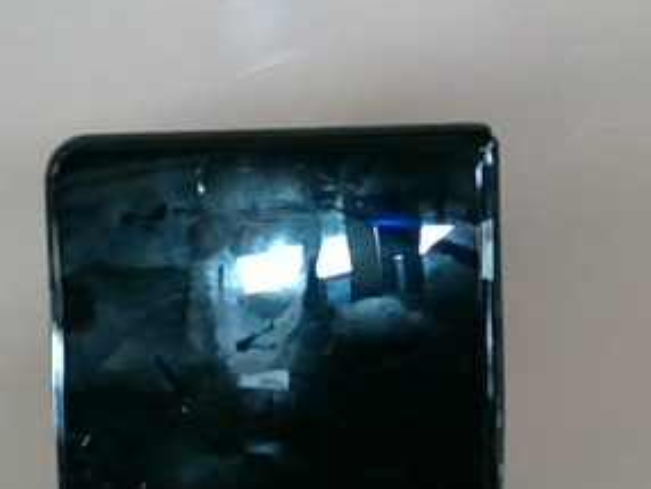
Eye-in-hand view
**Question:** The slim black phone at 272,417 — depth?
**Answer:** 133 millimeters

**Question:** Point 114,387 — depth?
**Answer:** 134 millimeters

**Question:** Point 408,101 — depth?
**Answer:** 365 millimeters

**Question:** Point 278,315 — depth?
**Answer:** 131 millimeters

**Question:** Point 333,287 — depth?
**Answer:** 130 millimeters

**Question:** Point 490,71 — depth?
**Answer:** 363 millimeters

